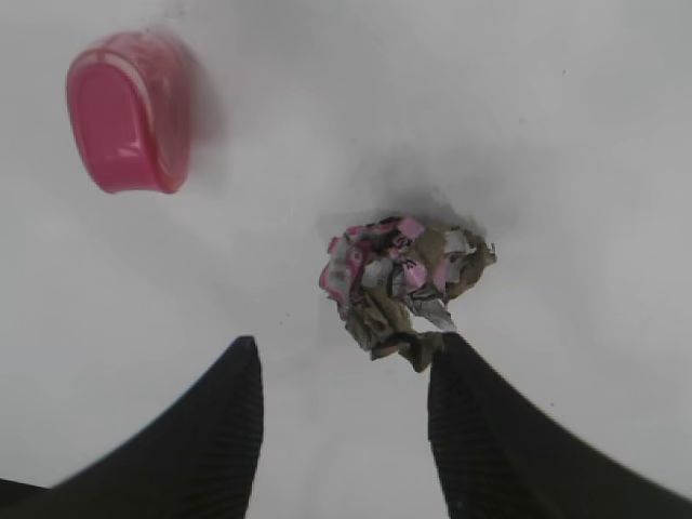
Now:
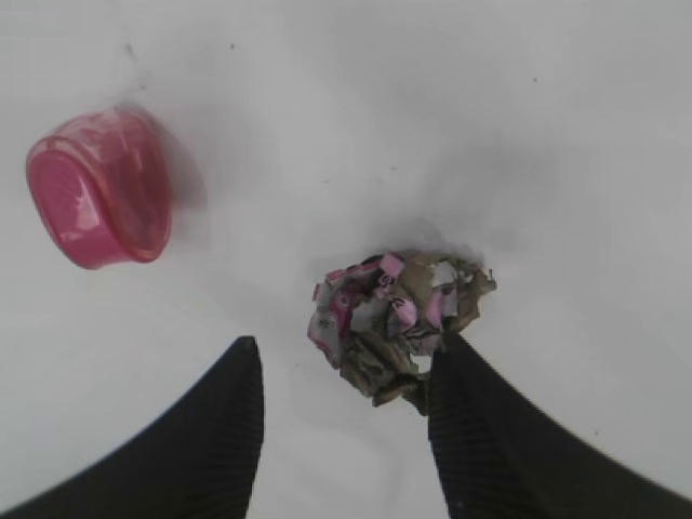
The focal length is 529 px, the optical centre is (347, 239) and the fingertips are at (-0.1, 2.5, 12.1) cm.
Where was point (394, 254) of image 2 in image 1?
[414, 218]
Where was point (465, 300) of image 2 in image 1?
[468, 269]
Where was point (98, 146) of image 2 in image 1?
[147, 67]
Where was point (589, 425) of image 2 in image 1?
[549, 395]
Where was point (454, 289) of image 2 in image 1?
[459, 257]
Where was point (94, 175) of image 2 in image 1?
[142, 97]
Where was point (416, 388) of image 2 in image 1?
[412, 346]
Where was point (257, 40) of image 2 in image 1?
out of view
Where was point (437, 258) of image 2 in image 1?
[449, 227]
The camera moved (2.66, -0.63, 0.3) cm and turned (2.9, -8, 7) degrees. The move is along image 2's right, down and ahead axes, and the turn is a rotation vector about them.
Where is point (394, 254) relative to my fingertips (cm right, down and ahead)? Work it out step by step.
Match in image 1: (414, 218)
Lens distortion: small
Corrected for the turn = (414, 218) rotated by (-2.9, 8, -7) degrees = (489, 232)
Disparity in x = 489 - 394 = 95 px
Pixels from centre = 489 - 347 = 142 px
Depth = (focal length * move right - pixels from centre * move ahead) / disparity = (529 * 2.66 - 142 * 0.3) / 95 = (1407.14 - 42.6) / 95 = 1364.54 / 95 = 14.4 cm
Right of the camera = (x - centre x) * depth / focal length = (394 - 347) * 14.4 / 529 = 1.3 cm
Down from the camera = (y - centre y) * depth / focal length = (254 - 239) * 14.4 / 529 = 0.4 cm
Offset = (right, down, depth) - fingertips = (1.3, 0.4, 14.4) - (-0.1, 2.5, 12.1) = (1.4, -2.1, 2.3) cm
Between the fingers? no
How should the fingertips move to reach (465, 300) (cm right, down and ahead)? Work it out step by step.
Match in image 1: (468, 269)
Lens distortion: small
Corrected for the turn = (468, 269) rotated by (-2.9, 8, -7) degrees = (554, 277)
Disparity in x = 554 - 465 = 89 px
Pixels from centre = 554 - 347 = 207 px
Depth = (focal length * move right - pixels from centre * move ahead) / disparity = (529 * 2.66 - 207 * 0.3) / 89 = (1407.14 - 62.1) / 89 = 1345.04 / 89 = 15.1 cm
Right of the camera = (x - centre x) * depth / focal length = (465 - 347) * 15.1 / 529 = 3.4 cm
Down from the camera = (y - centre y) * depth / focal length = (300 - 239) * 15.1 / 529 = 1.7 cm
Offset = (right, down, depth) - fingertips = (3.4, 1.7, 15.1) - (-0.1, 2.5, 12.1) = (3.5, -0.8, 3.0) cm
Between the fingers? no
